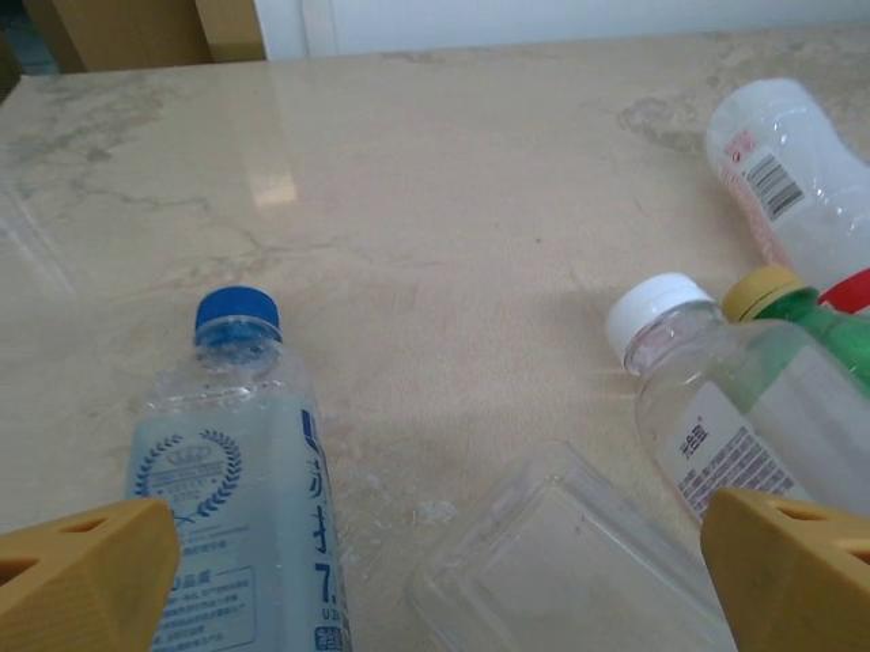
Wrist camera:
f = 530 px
If the gripper pushed the barcode @ (771, 185) sideways away from itself, which way would the barcode @ (771, 185) slide, right or left, from the camera's view?
right
Shifting the gripper to the camera's right: is that moving closer to the white-capped bottle @ (693, 394)?
yes
Suppose the image is mirrored top-to-bottom; is the barcode @ (771, 185) then positioned higher in it than the yellow cap @ (763, 291)?
no
If this were one lens of a stereo pair, which would show the larger disparity between left and right images: the white-capped bottle @ (693, 394) or the barcode @ (771, 185)?
the white-capped bottle
